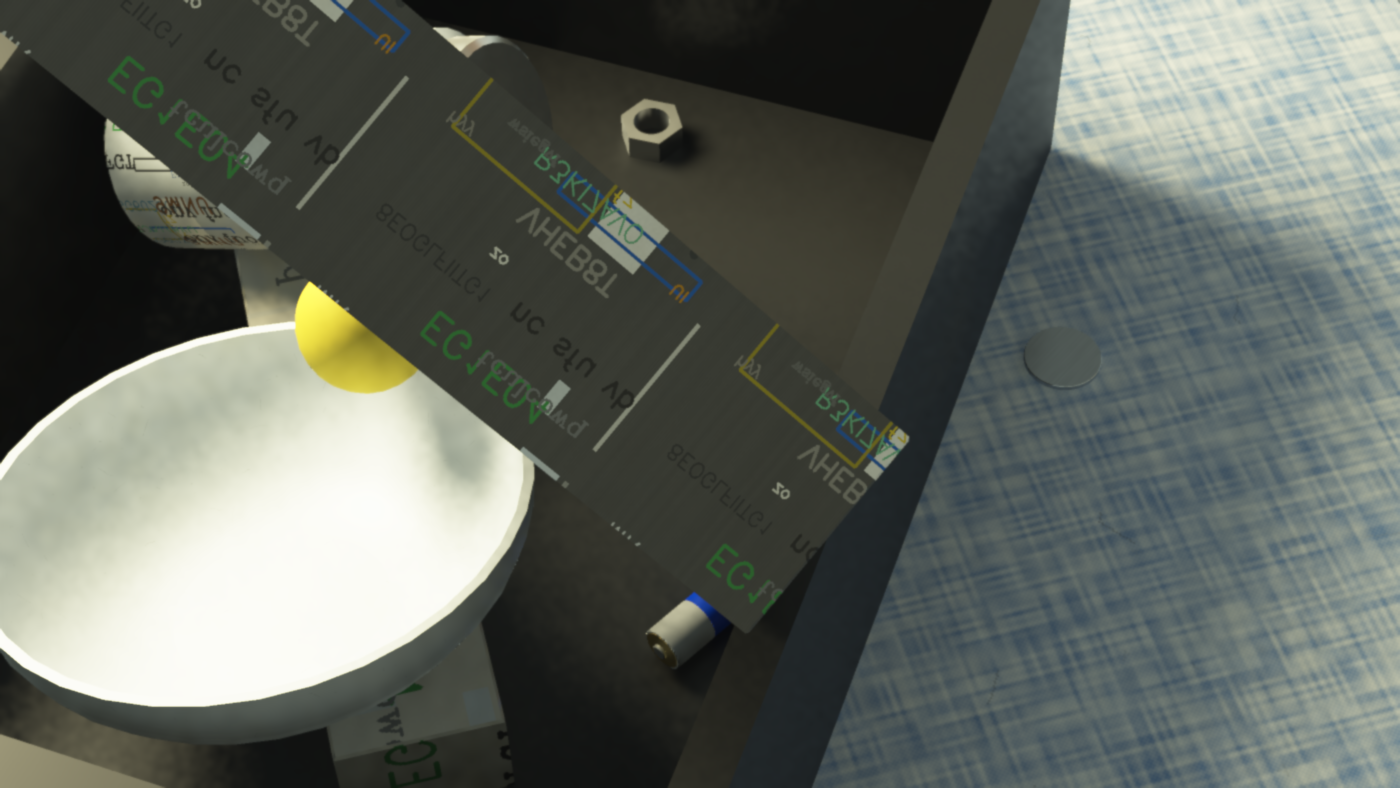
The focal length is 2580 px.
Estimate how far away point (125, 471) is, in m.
0.761
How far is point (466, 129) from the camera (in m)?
0.548
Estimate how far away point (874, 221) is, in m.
0.886
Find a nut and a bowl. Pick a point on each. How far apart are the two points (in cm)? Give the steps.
Nut: at (652, 142), depth ~ 89.7 cm
Bowl: at (249, 542), depth ~ 75.8 cm
Difference across the image ~ 17.5 cm
Depth difference = 89.7 - 75.8 = 13.9 cm
Total distance = sqrt(difference across the image**2 + depth difference**2) = sqrt(17.5**2 + 13.9**2) = 22.3 cm
